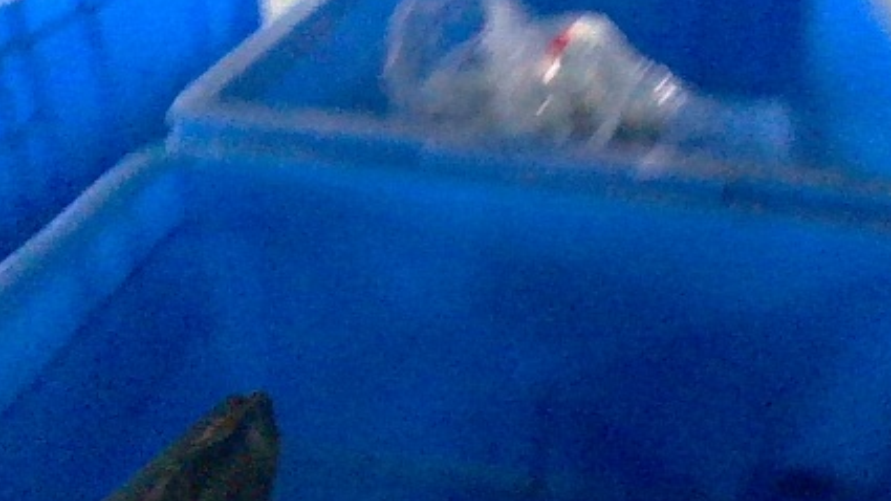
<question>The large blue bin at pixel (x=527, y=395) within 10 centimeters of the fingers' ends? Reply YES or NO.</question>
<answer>NO</answer>
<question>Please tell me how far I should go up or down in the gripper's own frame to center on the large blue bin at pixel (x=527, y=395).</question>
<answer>18.1 centimeters down</answer>
